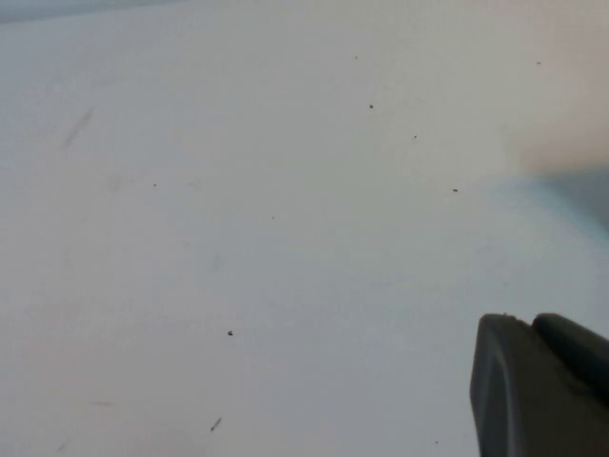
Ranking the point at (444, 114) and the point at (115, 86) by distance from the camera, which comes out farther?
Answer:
the point at (115, 86)
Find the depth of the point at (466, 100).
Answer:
0.414m
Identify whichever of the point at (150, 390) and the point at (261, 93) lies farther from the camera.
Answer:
the point at (261, 93)
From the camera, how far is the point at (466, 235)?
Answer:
0.328m
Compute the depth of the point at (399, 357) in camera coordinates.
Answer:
0.281m
